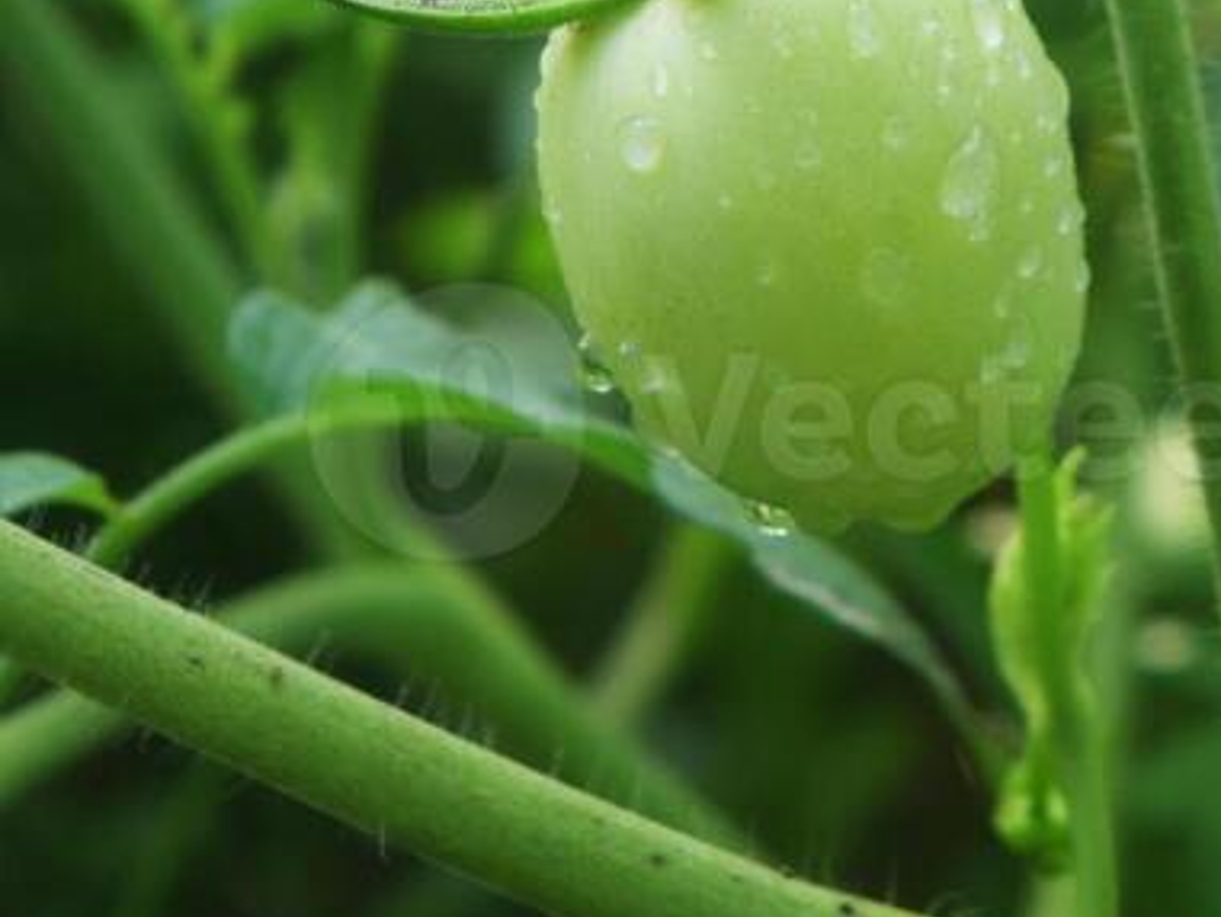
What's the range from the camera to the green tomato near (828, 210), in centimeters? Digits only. 36.0
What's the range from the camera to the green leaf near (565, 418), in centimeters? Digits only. 41.4
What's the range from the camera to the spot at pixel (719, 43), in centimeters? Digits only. 35.9
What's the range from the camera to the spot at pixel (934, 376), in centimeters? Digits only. 36.6
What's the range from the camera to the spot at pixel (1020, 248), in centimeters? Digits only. 36.9
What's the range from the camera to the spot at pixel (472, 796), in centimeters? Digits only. 37.7
